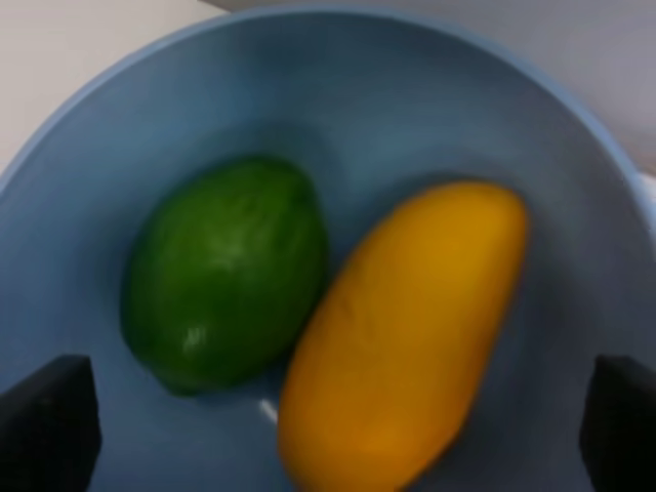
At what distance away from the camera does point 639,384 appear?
4.05 inches

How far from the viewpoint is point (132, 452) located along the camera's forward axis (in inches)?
7.79

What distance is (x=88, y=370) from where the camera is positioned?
0.351 feet

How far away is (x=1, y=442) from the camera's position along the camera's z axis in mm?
84

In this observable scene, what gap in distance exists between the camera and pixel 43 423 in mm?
92

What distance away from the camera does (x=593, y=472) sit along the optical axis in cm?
10.8

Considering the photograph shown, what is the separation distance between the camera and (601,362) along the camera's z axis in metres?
0.113

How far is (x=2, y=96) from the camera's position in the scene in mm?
257

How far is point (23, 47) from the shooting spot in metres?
0.262
